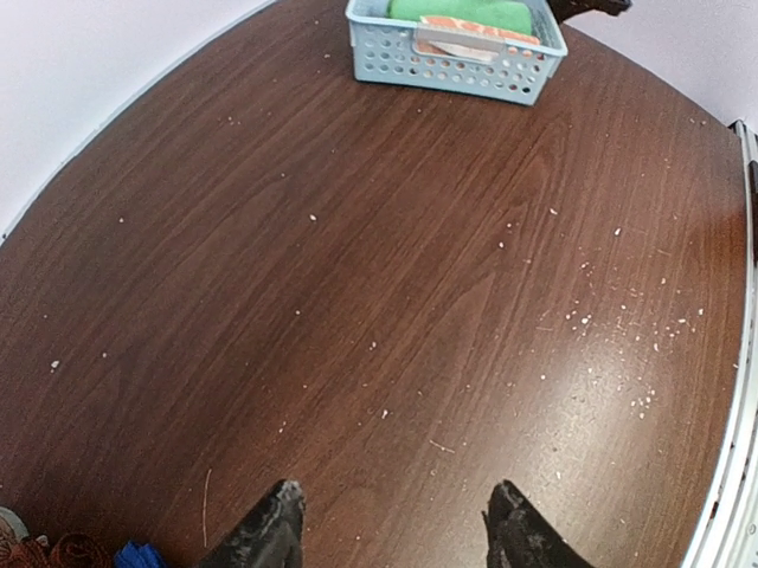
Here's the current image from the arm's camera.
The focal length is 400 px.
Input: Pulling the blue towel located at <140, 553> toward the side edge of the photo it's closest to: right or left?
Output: left
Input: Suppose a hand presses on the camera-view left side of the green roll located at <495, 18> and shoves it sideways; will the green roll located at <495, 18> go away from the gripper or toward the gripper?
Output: away from the gripper
